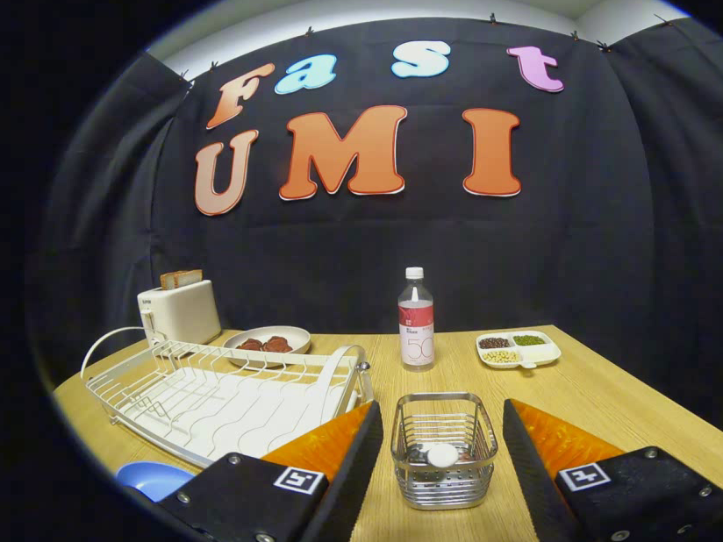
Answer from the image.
**Depth of the point at <404, 195> from the viewer? No need to be exact.**
~27 inches

**Depth estimate for the point at <348, 317>, please. No need to be exact.**
~29 inches

**Is the point at <449, 377> more remote from the camera than the point at <576, 171>? Yes or no?**
no

